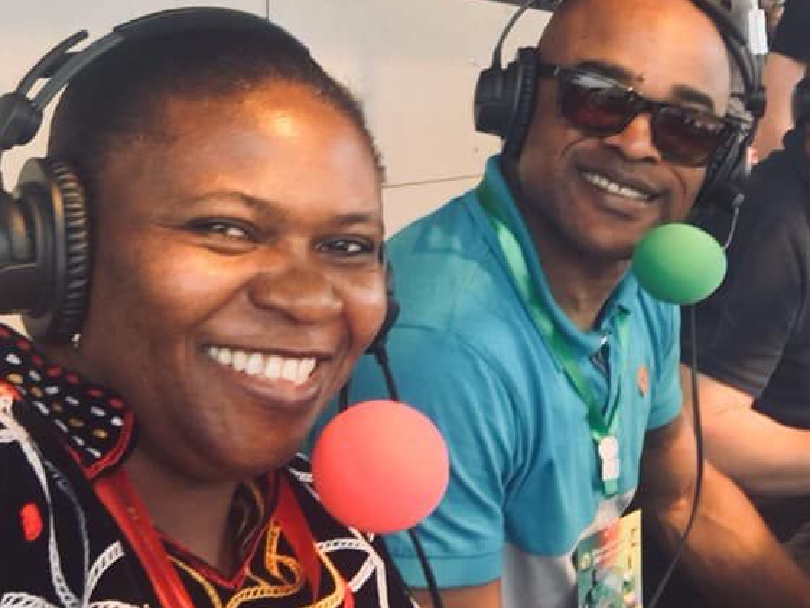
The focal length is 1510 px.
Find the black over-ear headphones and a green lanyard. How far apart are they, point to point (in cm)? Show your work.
Black over-ear headphones: at (52, 194), depth ≈ 78.7 cm
Green lanyard: at (559, 345), depth ≈ 109.7 cm
Gap across the image ≈ 28.1 cm
Depth gap = 109.7 - 78.7 = 31.0 cm
Straight-line distance = √(gap across the image² + depth gap²) = √(28.1² + 31.0²) = 41.8 cm
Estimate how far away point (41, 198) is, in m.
0.789
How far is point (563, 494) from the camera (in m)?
1.066
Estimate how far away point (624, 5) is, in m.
1.181
